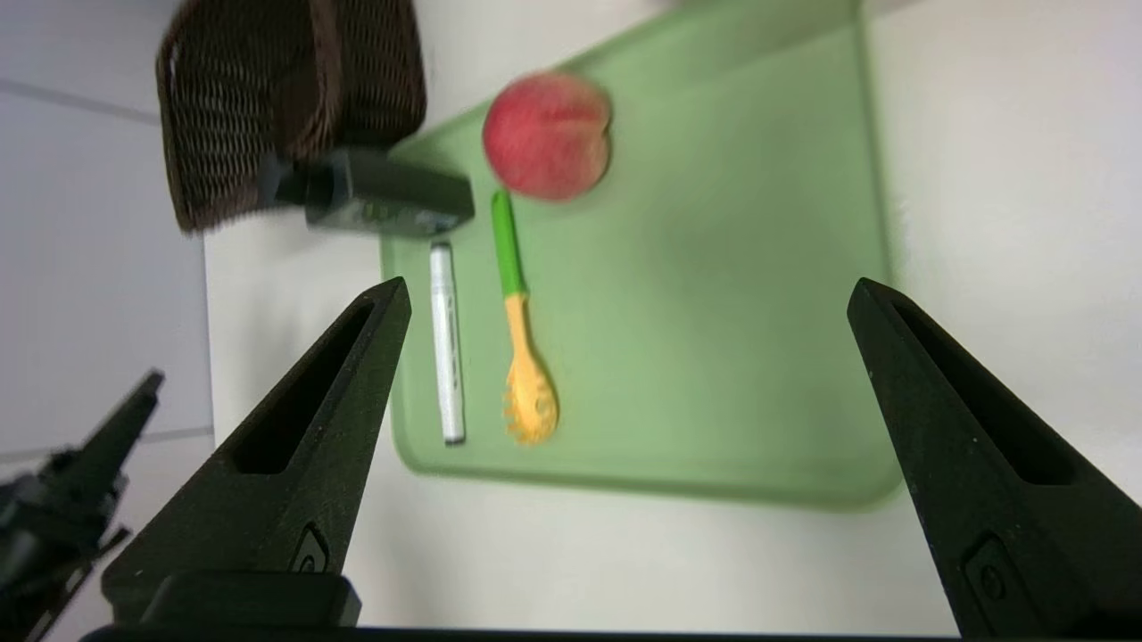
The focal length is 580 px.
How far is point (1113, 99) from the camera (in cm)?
21.6
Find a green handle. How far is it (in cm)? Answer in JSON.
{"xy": [513, 283], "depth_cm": 38.7}
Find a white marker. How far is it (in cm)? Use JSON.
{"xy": [446, 333], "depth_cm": 43.2}
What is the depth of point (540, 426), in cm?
37.3
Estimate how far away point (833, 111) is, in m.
0.28
